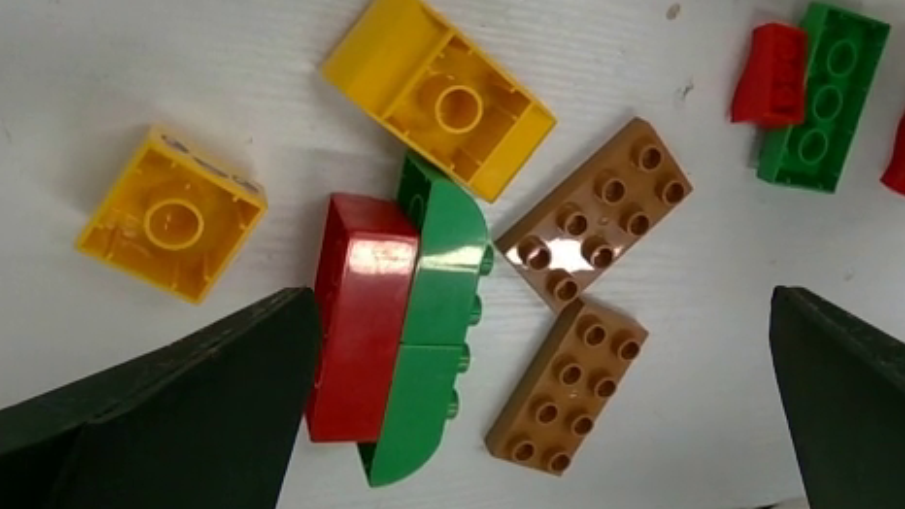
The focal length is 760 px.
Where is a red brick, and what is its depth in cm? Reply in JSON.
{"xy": [360, 315], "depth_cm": 20.2}
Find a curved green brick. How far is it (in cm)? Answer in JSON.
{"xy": [443, 329], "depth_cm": 21.4}
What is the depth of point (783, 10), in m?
0.262
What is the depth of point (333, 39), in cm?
20.5
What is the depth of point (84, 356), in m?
0.206
